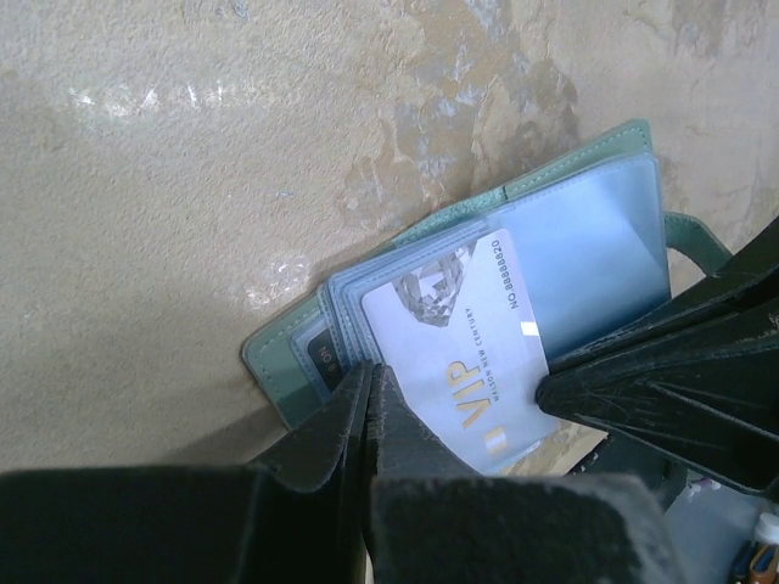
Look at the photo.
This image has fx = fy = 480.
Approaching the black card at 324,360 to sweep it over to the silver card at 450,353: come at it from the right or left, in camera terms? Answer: left
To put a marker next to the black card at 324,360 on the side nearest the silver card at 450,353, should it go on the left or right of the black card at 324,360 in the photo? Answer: right
